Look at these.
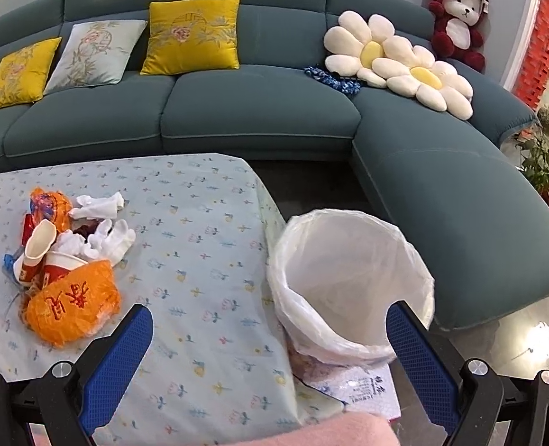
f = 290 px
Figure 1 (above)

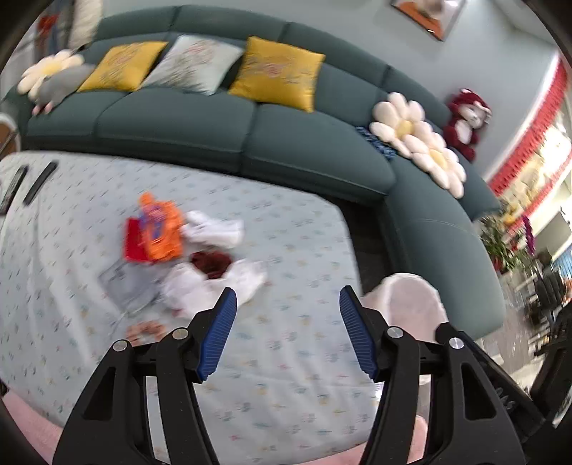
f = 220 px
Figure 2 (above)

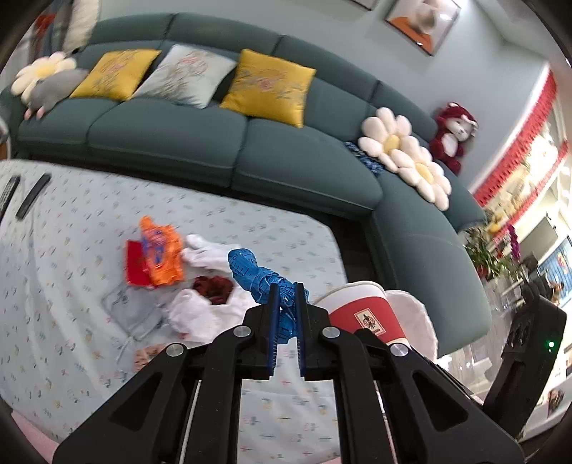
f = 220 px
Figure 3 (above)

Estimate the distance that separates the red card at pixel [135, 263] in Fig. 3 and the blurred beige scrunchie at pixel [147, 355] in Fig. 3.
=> about 15.8 cm
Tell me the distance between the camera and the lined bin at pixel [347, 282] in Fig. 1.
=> about 57.5 cm
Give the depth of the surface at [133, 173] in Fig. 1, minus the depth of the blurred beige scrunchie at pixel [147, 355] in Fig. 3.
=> 32.7 cm
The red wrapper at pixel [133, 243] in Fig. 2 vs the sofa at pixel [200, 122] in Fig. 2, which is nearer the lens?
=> the red wrapper
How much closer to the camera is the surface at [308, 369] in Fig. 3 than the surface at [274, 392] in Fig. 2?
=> 18.9 cm
